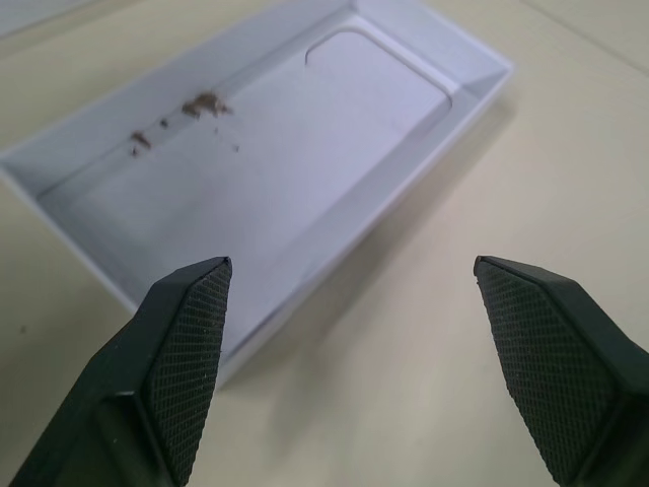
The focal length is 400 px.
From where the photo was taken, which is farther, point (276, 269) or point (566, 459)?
point (276, 269)

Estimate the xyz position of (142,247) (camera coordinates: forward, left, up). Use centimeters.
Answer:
(15.3, 6.8, -0.1)

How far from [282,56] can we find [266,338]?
0.157 metres

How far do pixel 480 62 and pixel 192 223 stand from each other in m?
0.185

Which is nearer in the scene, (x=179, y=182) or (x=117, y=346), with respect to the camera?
(x=117, y=346)

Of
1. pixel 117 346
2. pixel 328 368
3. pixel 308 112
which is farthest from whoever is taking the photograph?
pixel 308 112

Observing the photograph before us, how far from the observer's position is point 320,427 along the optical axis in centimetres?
13.4

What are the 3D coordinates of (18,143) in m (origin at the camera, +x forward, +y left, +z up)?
(0.158, 0.120, 0.040)

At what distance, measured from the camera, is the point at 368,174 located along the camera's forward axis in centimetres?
19.2

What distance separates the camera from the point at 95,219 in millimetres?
155

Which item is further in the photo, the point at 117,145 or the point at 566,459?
the point at 117,145

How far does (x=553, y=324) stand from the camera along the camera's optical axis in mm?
71

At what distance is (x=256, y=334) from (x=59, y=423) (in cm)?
8.3

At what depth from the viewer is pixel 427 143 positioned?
207 mm

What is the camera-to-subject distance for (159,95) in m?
0.189

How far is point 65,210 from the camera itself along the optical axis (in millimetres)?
154

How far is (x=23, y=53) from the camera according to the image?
18.6cm

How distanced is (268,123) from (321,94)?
3.7cm

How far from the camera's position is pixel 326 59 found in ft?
0.734

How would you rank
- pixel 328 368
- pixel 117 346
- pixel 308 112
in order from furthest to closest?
pixel 308 112
pixel 328 368
pixel 117 346

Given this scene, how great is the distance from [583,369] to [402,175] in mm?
142

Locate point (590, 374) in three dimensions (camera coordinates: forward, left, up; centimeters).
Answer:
(6.2, -4.3, -2.1)

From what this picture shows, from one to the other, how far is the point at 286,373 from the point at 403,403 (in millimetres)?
43
